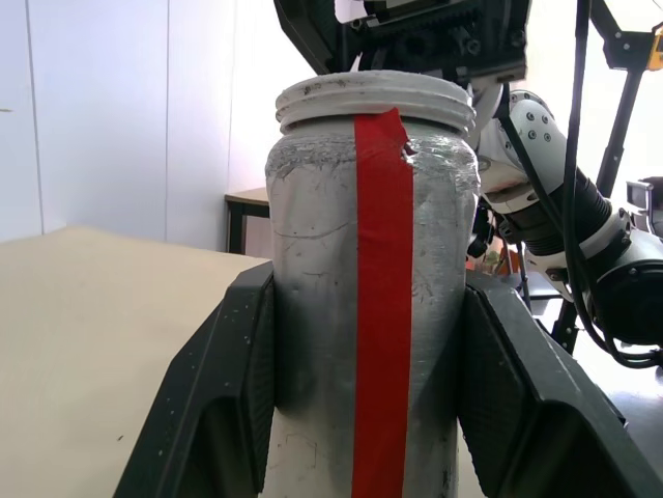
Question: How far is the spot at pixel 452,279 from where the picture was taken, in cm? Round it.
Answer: 7 cm

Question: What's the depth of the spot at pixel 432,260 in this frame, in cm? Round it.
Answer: 7 cm

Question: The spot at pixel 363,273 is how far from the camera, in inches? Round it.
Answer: 3 in

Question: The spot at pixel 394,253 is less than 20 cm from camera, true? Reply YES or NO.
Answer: YES

